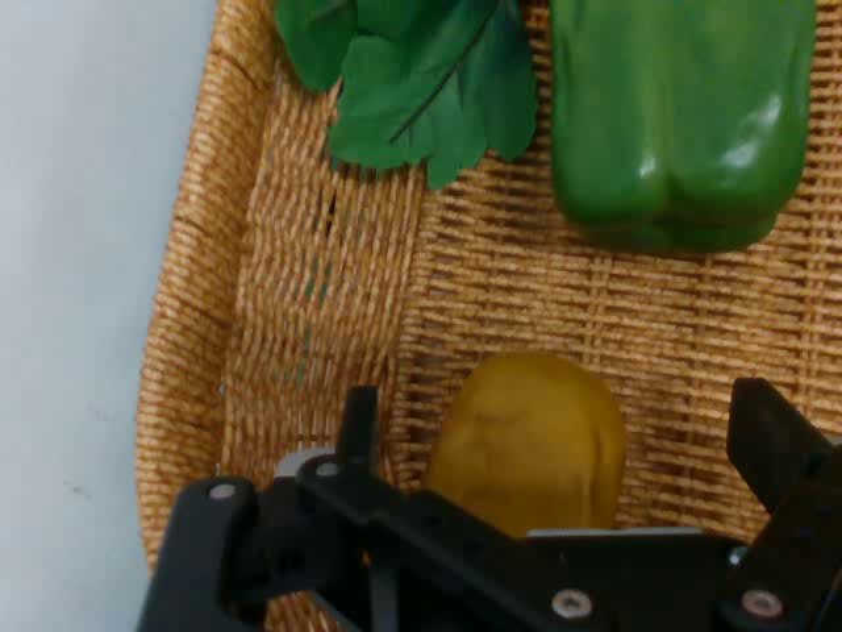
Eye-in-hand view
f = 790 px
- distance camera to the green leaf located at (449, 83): 26.0 centimetres.
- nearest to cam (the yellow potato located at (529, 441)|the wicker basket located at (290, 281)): The yellow potato.
